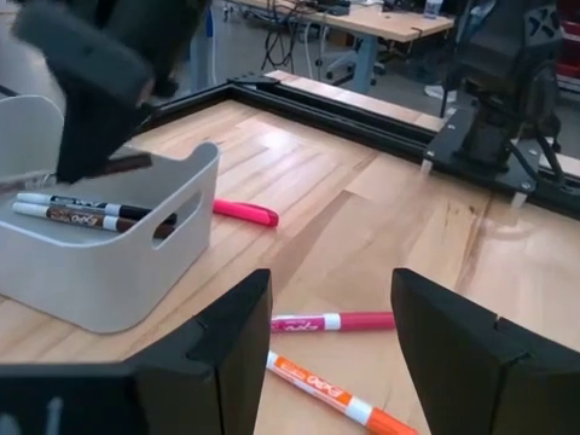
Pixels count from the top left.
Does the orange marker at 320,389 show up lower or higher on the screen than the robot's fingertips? In the picture, the orange marker at 320,389 appears lower than the robot's fingertips.
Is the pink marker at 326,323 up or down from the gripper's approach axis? In the end effector's frame, the vertical direction toward the pink marker at 326,323 is down.
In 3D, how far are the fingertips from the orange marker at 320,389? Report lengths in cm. Roughly 14.0 centimetres.
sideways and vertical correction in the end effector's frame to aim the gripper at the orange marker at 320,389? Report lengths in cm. The gripper should go 0.2 centimetres to the right and 11.3 centimetres down.
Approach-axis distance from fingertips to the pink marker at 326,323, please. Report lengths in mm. 128 millimetres in the pointing direction.
